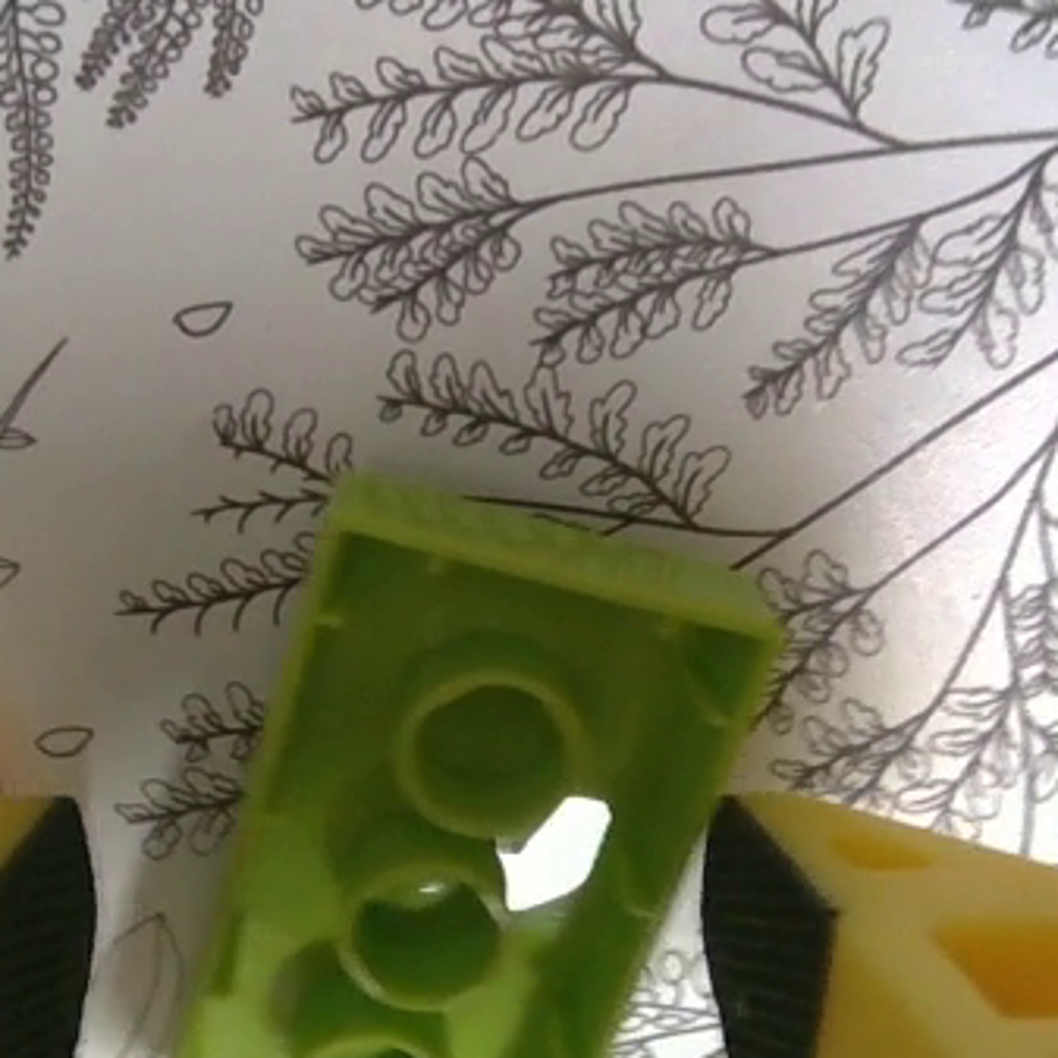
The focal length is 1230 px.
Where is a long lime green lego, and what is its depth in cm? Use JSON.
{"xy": [494, 667], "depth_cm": 8.3}
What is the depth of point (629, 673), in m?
0.086
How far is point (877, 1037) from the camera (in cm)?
6.3
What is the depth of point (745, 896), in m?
0.084
